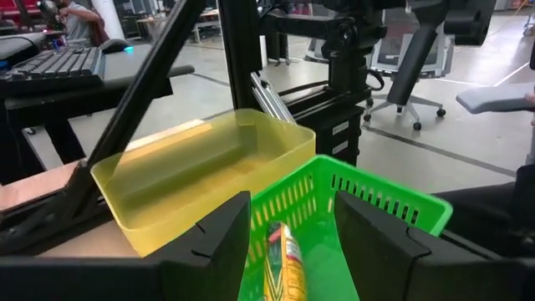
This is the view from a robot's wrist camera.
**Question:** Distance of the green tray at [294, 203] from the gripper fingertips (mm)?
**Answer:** 127 mm

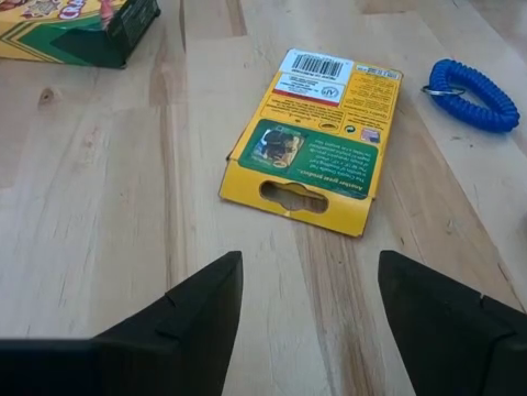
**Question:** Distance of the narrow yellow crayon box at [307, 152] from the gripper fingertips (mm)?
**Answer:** 76 mm

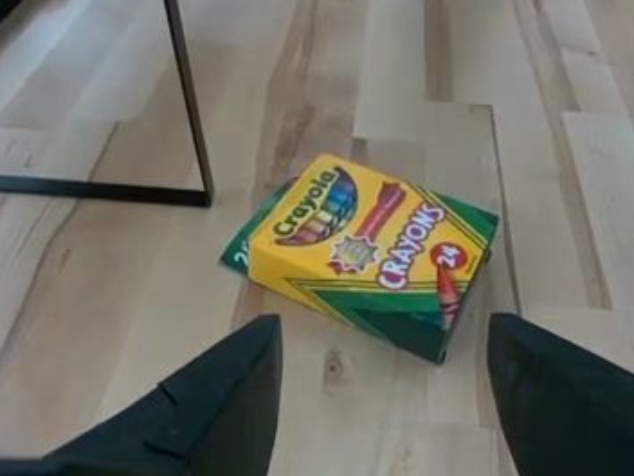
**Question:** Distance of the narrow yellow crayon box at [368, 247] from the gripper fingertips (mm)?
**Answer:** 151 mm

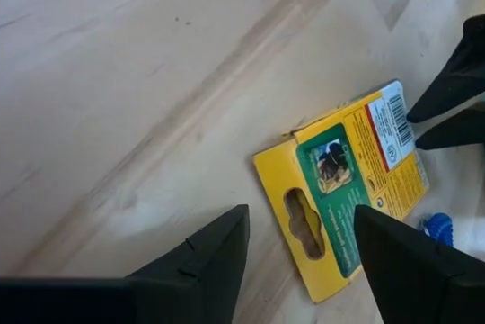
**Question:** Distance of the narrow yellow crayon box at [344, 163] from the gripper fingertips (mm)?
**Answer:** 32 mm

